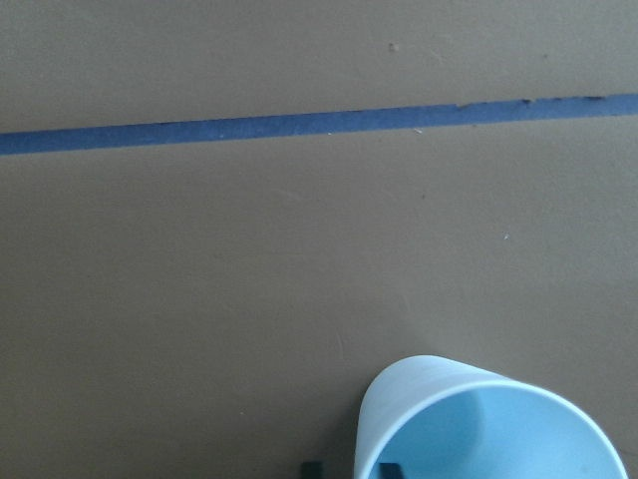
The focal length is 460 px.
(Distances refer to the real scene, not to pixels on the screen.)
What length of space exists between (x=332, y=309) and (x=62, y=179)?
0.136 metres

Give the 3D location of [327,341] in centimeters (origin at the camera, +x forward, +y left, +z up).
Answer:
(20.8, -0.4, -4.5)

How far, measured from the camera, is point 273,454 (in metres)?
0.206

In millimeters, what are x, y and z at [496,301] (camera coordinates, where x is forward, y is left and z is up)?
(210, -80, -27)

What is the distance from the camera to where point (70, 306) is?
0.207 m

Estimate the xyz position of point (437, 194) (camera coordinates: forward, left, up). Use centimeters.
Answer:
(21.2, -5.4, 2.2)

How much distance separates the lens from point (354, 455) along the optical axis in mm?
207

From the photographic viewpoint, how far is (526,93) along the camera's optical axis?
8.41 inches

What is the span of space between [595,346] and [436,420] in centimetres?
8.0

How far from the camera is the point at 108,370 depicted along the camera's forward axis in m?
0.207

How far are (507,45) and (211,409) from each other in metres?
0.214

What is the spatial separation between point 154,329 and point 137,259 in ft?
0.106

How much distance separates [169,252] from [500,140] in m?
0.159

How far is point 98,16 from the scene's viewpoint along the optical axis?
21.2 cm

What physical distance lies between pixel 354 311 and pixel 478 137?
0.098m

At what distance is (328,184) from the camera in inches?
8.31

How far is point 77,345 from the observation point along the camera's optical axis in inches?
8.14

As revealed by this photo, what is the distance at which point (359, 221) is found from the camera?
0.691 ft
